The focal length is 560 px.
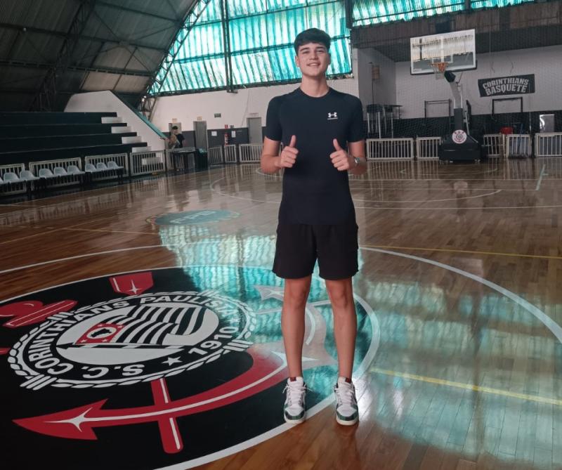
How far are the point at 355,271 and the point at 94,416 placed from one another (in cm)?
159

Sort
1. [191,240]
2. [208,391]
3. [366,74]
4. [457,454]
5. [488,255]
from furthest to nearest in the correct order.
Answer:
[366,74], [191,240], [488,255], [208,391], [457,454]

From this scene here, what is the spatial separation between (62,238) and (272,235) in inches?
128

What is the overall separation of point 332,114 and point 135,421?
72.9 inches

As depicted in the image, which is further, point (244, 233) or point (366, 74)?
point (366, 74)

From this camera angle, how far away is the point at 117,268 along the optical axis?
20.8ft

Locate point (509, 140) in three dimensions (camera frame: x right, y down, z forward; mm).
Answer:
(8138, -3350, 20062)

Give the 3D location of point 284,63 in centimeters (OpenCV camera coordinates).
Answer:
(18, -783, 2575)

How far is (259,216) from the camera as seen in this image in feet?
31.9

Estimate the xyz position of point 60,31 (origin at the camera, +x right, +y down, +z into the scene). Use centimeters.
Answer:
(-851, -784, 2178)

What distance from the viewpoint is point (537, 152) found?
19.6m

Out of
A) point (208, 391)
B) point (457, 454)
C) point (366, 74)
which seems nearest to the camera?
point (457, 454)

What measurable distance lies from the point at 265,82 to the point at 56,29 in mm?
9254

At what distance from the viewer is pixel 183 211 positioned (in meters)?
10.7

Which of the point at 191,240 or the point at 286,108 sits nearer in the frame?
the point at 286,108

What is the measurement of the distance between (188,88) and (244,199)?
1804 centimetres

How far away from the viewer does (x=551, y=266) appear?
562 centimetres

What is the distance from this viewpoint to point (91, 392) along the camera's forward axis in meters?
3.29

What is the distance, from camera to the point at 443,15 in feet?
68.1

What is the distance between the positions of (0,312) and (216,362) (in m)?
2.39

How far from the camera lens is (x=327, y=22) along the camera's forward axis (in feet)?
80.3

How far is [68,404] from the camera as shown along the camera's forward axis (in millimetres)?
3154

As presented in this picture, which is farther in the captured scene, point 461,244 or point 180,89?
point 180,89
